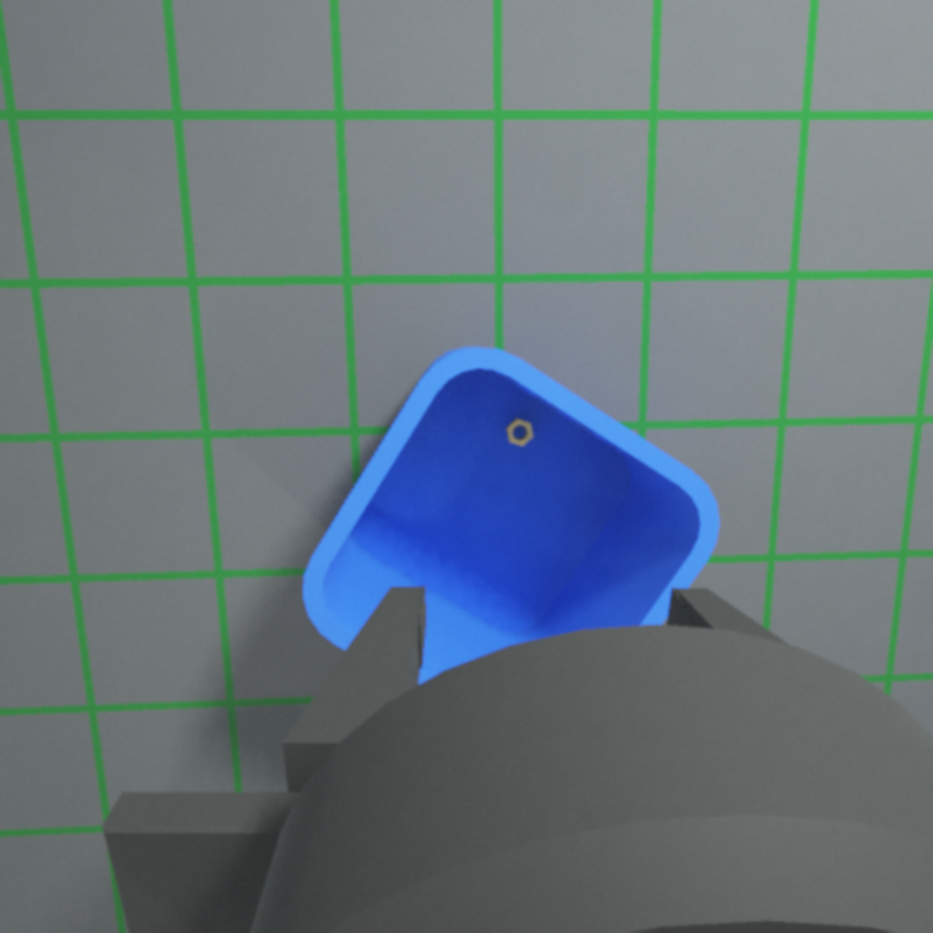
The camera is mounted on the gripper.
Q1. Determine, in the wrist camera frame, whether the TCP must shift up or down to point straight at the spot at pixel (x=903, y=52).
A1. Direction: up.

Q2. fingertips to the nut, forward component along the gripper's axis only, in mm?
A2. Something like 123 mm.

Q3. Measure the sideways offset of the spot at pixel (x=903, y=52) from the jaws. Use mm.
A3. 150 mm to the right, approximately.

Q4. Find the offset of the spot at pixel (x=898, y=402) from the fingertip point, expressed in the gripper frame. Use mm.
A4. Head 166 mm to the right, 10 mm up and 140 mm forward.

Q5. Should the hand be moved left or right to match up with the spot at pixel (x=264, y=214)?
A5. The spot at pixel (x=264, y=214)? left.

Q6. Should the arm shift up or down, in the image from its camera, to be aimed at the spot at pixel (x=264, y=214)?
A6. I'd say up.

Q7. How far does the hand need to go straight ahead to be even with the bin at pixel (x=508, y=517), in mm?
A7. 122 mm along the approach axis.

